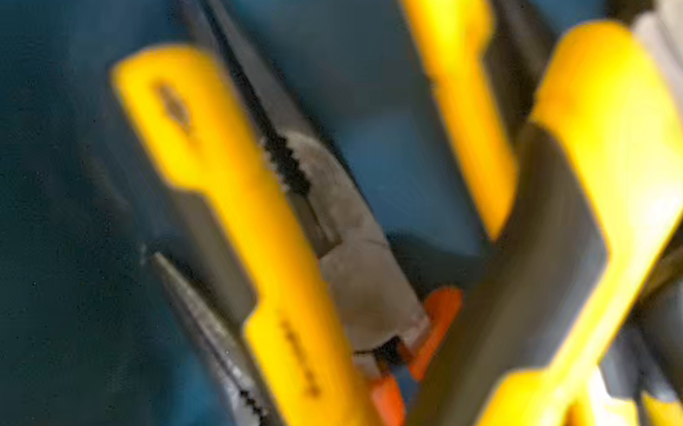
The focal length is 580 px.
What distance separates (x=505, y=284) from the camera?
2.38 inches

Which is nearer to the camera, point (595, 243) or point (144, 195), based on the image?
point (595, 243)

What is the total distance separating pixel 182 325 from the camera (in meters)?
0.120

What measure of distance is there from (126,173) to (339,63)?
4.2 cm

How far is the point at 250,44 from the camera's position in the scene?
0.332 ft

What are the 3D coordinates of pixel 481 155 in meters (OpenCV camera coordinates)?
(0.019, -0.007, 0.077)

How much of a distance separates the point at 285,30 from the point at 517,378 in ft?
0.224

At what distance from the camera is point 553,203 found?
0.058 m

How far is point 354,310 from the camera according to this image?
106mm

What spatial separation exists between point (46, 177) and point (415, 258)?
2.48 inches

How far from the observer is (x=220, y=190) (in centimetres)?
7.2

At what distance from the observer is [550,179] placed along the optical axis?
0.058 metres

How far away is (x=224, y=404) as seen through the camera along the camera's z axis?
125 millimetres

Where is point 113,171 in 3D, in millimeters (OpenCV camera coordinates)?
(-39, -7, 109)

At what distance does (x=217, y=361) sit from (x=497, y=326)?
0.238 ft

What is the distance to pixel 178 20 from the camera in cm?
10.3

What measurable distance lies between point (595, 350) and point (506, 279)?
0.46 inches

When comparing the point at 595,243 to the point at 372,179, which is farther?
the point at 372,179

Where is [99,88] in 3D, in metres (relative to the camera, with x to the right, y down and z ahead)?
(-0.041, -0.021, 0.106)

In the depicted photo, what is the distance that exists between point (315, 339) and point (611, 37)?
0.160 feet
